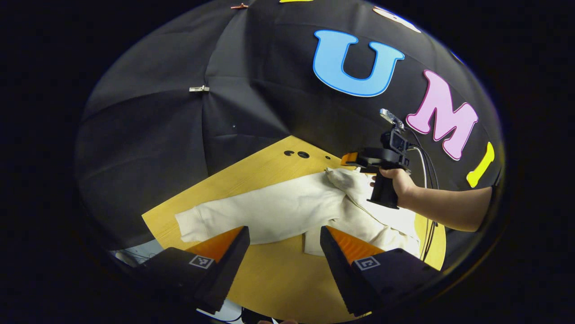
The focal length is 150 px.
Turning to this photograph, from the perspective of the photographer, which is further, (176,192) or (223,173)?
(176,192)

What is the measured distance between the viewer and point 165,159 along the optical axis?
1.686ft

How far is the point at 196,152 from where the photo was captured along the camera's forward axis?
0.630m

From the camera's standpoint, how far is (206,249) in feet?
0.284

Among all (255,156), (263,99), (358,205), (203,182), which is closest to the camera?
(203,182)

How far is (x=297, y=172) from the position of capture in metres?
0.521

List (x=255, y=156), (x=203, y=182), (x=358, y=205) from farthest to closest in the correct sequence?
(x=255, y=156) → (x=358, y=205) → (x=203, y=182)

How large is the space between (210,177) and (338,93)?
0.563 metres

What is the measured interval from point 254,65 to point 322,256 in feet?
2.833

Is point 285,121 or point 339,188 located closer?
point 339,188

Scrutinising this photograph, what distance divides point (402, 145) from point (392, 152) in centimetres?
6.6

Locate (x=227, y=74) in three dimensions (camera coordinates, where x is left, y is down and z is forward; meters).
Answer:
(0.287, -0.500, 0.515)

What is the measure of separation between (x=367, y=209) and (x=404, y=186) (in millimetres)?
260

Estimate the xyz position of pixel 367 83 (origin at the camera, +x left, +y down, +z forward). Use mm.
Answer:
(-283, -329, 373)

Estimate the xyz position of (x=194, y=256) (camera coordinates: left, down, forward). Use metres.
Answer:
(0.066, 0.074, 0.067)

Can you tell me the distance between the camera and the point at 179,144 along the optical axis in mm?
546

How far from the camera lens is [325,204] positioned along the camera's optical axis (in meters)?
0.398

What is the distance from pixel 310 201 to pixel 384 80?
53.6cm

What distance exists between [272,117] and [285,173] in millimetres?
368

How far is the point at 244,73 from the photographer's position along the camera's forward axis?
0.553 meters

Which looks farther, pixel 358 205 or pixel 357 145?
pixel 357 145

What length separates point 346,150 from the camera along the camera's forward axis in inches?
24.69

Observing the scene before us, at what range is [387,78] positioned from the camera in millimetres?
317
